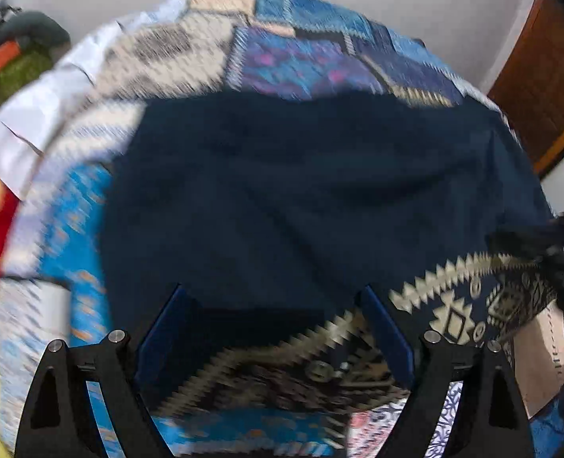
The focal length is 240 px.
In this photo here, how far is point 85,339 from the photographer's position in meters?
0.12

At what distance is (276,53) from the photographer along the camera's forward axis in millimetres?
314

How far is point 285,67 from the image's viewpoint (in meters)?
0.30

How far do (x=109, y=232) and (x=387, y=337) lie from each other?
19.4cm

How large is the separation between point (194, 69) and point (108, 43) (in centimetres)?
25.2

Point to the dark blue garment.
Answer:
(313,187)

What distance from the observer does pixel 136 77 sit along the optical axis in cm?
23.4

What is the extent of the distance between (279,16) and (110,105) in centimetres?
34.8

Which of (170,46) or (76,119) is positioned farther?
(170,46)

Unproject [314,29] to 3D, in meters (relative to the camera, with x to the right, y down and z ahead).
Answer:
(0.065, -0.379, 0.346)

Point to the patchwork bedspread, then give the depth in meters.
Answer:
(305, 57), 0.327 meters

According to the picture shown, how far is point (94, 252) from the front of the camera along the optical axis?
14.9cm

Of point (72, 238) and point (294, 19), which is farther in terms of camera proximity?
point (294, 19)

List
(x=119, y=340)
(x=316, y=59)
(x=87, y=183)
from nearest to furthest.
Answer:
(x=119, y=340) → (x=87, y=183) → (x=316, y=59)

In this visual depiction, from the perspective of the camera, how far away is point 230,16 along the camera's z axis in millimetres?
304

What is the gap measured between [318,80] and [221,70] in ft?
0.41

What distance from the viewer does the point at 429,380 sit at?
0.162 ft

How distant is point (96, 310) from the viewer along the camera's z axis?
0.13 m

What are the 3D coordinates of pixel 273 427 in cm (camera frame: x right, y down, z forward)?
(-0.5, 14.9, 13.8)
